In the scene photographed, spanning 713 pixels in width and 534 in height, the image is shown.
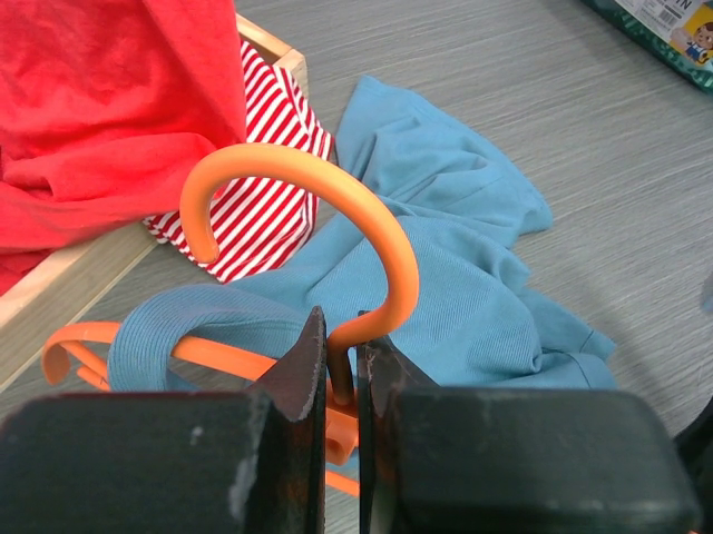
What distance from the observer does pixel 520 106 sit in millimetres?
431

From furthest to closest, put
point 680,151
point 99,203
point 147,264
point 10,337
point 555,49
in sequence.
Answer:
1. point 555,49
2. point 680,151
3. point 147,264
4. point 10,337
5. point 99,203

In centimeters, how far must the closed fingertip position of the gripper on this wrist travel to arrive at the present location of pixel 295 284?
13.0

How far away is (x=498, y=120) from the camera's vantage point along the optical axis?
421 millimetres

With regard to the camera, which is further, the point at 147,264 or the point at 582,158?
the point at 582,158

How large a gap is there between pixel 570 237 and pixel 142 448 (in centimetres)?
39.8

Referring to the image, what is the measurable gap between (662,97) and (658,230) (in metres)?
0.166

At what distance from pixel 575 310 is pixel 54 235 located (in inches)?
14.59

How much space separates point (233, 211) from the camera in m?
0.332

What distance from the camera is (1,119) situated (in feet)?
0.866

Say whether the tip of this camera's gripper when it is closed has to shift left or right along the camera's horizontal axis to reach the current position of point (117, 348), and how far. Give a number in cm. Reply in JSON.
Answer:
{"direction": "left", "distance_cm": 7.3}

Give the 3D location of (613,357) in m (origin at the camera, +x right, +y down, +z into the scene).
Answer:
(0.197, 0.068, 0.334)

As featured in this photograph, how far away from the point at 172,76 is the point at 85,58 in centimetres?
4.6

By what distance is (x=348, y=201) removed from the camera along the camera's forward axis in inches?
3.52

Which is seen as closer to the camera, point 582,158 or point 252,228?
point 252,228

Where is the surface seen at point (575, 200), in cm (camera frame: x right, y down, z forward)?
(19.5, -6.2, 38.9)

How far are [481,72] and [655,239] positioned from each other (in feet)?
0.757

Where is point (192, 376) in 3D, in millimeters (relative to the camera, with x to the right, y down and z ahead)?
(-117, 76, 307)

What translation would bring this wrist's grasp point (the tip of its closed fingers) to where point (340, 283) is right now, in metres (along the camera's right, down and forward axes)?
(-0.008, -0.009, 0.135)

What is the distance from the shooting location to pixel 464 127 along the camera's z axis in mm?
410

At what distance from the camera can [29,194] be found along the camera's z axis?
263 mm

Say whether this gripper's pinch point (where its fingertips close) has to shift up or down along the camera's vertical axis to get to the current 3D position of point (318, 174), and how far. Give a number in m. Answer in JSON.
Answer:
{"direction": "up", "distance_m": 0.038}

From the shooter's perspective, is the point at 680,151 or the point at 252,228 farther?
the point at 680,151

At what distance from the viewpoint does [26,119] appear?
263 mm

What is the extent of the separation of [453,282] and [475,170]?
95 mm

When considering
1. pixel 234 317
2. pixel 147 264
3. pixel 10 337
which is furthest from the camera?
pixel 147 264

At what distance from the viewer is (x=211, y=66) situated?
0.211 meters
